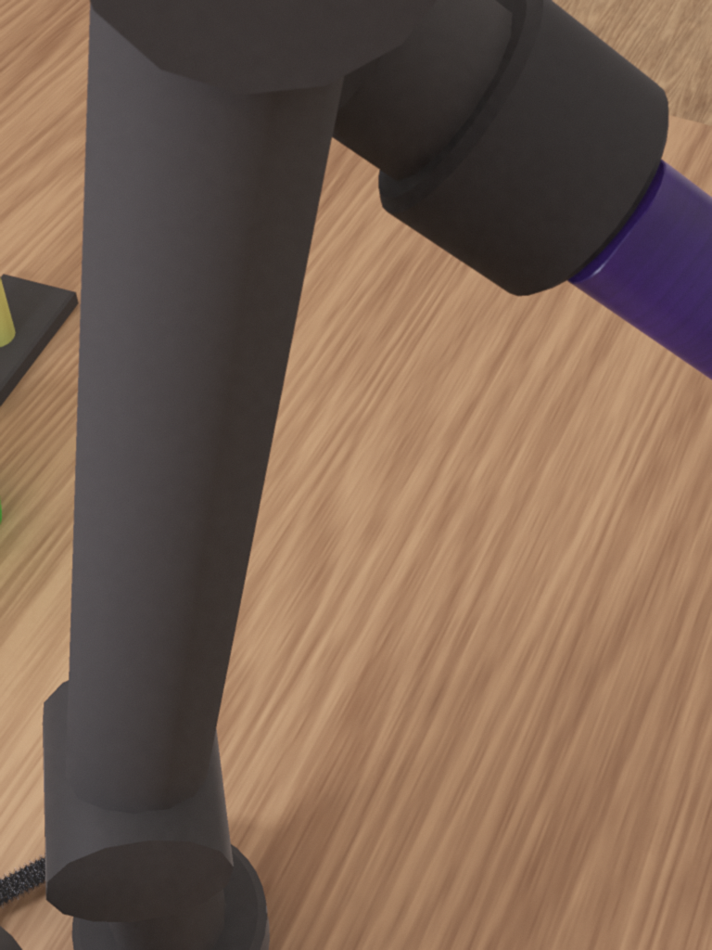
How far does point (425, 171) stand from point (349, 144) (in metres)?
0.023

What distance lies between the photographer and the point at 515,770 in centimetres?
67.5

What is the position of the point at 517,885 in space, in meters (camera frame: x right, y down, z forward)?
(0.082, 0.208, 0.634)

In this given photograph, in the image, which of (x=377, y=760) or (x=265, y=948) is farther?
(x=377, y=760)

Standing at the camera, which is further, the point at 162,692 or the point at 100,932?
the point at 100,932

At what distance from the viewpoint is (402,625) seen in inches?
28.99

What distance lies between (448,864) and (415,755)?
0.063 meters

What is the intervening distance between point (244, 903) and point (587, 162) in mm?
407

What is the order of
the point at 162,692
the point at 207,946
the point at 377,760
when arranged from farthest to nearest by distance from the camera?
the point at 377,760
the point at 207,946
the point at 162,692

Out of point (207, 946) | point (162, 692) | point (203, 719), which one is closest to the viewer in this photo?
point (162, 692)

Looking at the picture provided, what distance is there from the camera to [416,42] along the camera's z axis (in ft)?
1.014

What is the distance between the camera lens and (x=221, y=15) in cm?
21.6

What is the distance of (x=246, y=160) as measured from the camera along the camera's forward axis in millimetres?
253

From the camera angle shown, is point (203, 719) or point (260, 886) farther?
point (260, 886)

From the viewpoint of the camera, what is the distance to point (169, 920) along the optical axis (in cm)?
52.8

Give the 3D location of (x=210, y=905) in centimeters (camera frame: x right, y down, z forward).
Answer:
(-6.4, 18.9, 55.1)

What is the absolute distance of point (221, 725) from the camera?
27.28 inches

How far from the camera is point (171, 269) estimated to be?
0.893 feet

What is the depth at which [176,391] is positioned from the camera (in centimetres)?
29.8

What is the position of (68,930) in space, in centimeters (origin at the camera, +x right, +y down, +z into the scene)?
(-14.2, 22.4, 61.8)

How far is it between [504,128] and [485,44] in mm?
23

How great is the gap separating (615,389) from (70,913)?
0.533 m

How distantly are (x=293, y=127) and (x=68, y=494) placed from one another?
0.580m
